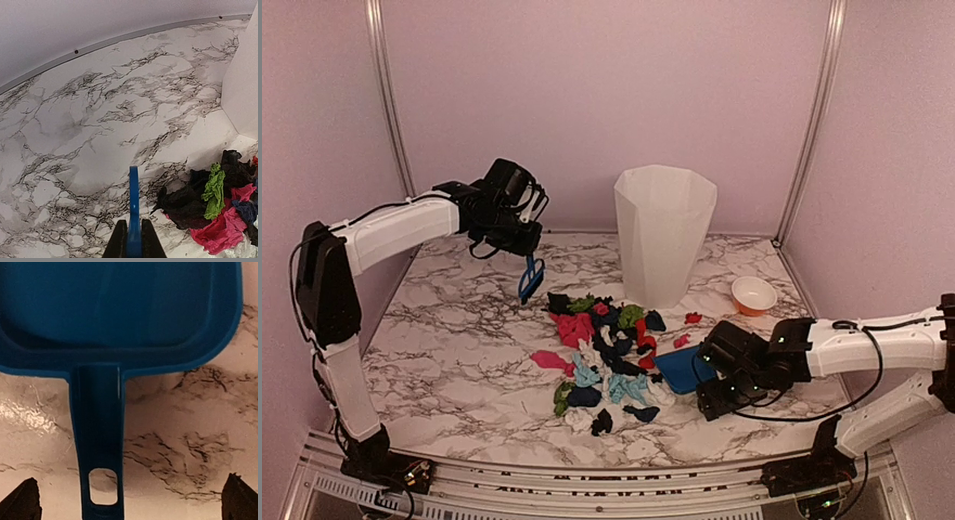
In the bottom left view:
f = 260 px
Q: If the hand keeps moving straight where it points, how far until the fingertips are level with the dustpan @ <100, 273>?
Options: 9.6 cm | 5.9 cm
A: 5.9 cm
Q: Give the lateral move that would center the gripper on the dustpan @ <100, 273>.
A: Left: 1.3 cm.
